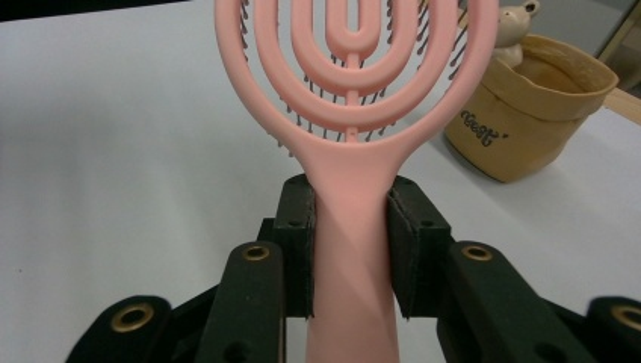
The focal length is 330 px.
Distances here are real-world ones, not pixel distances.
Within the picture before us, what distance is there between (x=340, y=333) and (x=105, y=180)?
0.219 m

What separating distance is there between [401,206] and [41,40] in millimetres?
452

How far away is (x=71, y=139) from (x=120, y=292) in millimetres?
146

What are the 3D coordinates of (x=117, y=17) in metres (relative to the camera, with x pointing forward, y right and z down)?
(0.398, -0.247, -0.200)

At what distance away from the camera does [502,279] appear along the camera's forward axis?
0.055 m

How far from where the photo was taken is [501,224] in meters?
0.215

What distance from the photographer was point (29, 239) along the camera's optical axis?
19.3 centimetres

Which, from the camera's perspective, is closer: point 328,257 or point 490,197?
point 328,257

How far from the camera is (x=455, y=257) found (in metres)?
0.061

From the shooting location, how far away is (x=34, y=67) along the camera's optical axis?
0.316 metres

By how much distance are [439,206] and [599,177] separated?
13.6cm

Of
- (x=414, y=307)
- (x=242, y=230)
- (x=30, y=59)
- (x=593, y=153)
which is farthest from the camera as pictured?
(x=30, y=59)

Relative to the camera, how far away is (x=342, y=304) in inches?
2.93

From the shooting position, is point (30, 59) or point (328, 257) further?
point (30, 59)

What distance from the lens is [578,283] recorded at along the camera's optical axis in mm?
190

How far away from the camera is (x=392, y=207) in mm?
76

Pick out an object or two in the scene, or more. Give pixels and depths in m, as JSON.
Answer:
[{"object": "handle", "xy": [351, 250], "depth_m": 0.075}]

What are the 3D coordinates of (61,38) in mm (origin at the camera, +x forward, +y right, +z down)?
(356, -282, -155)
